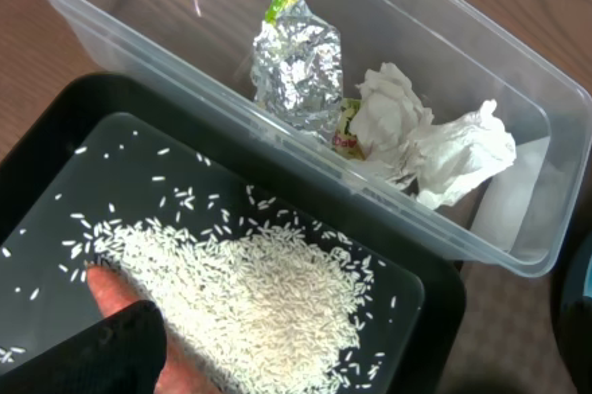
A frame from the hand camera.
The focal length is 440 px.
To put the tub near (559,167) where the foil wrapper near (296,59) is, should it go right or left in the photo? left
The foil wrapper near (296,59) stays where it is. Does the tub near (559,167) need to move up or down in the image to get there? up
